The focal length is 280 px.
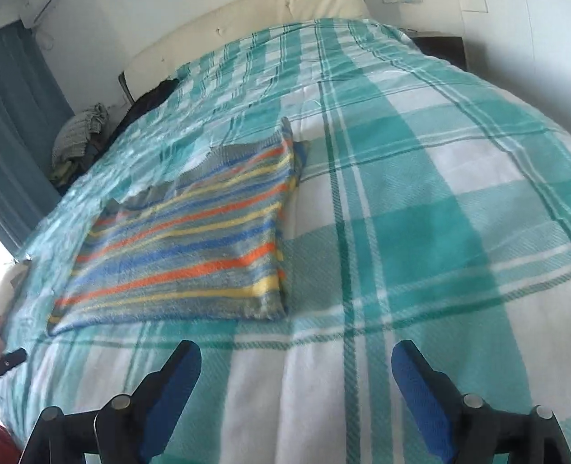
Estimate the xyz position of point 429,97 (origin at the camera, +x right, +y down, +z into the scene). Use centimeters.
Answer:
(19.2, -19.2, 31.2)

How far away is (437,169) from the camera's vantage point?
0.214 m

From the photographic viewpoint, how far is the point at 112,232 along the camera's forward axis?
381mm

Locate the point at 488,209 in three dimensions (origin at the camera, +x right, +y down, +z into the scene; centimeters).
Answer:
(14.7, -2.1, 16.3)

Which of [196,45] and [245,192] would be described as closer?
[245,192]

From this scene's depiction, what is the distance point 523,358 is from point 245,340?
0.556 feet

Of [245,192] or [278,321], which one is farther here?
[245,192]

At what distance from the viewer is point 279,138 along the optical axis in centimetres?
35.2

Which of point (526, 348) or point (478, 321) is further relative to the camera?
point (478, 321)

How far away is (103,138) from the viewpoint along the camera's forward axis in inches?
75.16

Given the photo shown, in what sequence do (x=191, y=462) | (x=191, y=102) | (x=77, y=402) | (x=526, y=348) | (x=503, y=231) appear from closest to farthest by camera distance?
1. (x=526, y=348)
2. (x=191, y=462)
3. (x=503, y=231)
4. (x=77, y=402)
5. (x=191, y=102)

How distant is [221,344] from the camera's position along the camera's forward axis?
0.571ft

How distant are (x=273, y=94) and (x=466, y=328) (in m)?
0.658

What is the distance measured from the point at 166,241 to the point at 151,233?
0.049m

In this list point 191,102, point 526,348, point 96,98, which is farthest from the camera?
point 96,98

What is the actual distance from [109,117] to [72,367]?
7.899ft

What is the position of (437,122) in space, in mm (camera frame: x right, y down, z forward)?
(168, -130, 264)

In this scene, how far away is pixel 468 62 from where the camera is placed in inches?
46.14

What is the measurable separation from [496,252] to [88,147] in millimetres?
2551

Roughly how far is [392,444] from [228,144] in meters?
0.403

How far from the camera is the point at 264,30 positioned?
4.003 ft

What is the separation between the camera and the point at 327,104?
1.357 ft

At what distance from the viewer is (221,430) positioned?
0.417 feet
